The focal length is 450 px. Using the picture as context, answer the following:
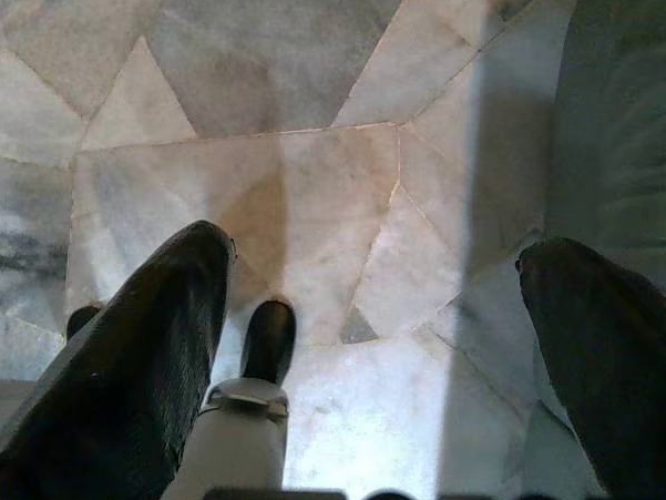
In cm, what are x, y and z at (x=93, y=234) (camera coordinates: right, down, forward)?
(-34.1, -2.2, 64.5)

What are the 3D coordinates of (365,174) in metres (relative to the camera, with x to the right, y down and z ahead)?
(0.047, -0.112, 0.664)

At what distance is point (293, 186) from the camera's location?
65.7 cm

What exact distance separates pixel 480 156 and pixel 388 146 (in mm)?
136

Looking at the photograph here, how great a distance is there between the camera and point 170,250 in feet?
0.273

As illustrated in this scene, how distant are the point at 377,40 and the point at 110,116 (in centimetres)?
39.7

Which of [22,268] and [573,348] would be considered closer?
[573,348]

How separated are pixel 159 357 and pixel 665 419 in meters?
0.073

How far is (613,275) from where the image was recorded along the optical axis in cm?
7.8

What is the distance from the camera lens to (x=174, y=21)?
0.627 metres

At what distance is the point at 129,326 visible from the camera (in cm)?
6.5

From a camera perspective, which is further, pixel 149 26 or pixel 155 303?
pixel 149 26

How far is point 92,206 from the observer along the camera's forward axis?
25.25 inches

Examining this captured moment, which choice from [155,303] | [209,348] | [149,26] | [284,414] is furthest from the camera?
[149,26]

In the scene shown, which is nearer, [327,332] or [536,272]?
[536,272]

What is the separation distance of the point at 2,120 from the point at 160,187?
22.6cm

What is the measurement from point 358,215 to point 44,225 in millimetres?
444

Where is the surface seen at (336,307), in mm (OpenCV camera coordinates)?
(5, 86, 678)

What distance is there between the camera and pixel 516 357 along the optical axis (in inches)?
27.59

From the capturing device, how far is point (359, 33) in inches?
25.73

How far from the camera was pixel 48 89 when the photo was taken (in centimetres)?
62.4

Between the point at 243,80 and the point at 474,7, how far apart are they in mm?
349

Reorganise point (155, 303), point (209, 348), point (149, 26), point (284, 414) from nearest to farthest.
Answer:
point (155, 303)
point (209, 348)
point (284, 414)
point (149, 26)
